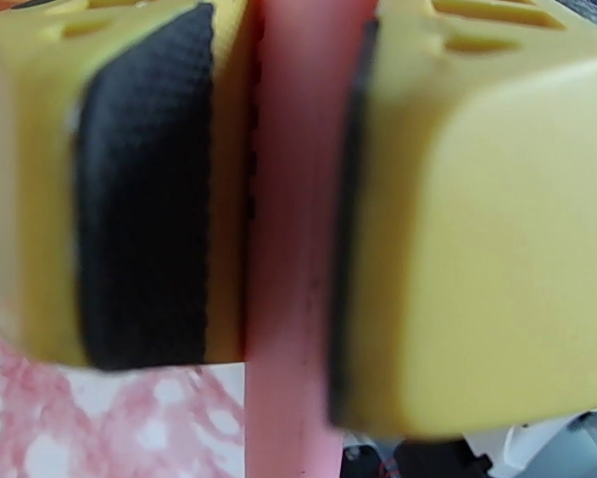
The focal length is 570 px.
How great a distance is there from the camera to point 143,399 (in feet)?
1.572

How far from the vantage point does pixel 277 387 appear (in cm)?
5.6

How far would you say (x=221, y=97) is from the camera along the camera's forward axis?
47 mm

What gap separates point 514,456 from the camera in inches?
14.24

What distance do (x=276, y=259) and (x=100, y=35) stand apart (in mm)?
26

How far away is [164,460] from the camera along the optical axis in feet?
1.434

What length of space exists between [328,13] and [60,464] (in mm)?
431

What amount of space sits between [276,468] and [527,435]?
362 mm

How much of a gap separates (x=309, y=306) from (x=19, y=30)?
36mm

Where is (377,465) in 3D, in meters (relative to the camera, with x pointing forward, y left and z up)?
(0.509, -0.076, -0.214)

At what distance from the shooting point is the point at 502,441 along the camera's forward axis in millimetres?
363

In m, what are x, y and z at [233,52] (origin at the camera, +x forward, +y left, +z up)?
(0.048, 0.006, 0.016)

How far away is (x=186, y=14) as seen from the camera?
0.134 feet

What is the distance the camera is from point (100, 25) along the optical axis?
41 mm

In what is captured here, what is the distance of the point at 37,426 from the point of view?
0.403 m

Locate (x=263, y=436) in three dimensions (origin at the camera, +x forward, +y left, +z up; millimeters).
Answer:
(58, 4, -21)

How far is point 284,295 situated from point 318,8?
0.088ft
